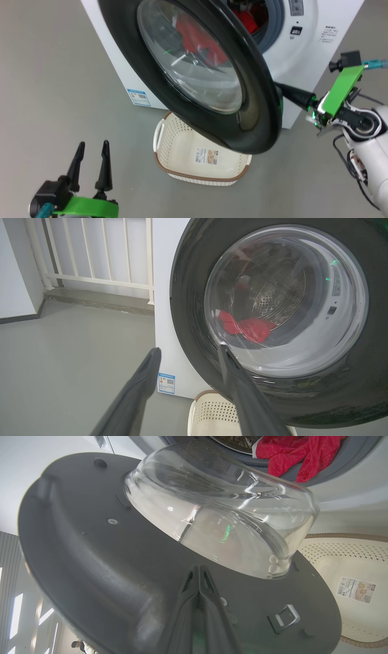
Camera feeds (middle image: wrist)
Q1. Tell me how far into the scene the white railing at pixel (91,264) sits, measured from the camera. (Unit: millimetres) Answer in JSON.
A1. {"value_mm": 1070}

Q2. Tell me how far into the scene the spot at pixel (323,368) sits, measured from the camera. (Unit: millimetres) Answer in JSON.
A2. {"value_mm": 416}

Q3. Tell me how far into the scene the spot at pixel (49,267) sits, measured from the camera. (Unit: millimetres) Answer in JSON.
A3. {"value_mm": 1128}

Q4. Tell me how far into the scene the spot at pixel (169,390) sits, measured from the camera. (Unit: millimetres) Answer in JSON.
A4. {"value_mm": 568}

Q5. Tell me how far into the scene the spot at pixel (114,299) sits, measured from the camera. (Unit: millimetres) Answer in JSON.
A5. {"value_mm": 1192}

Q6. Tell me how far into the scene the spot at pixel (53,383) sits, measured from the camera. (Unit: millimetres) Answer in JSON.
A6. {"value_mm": 572}

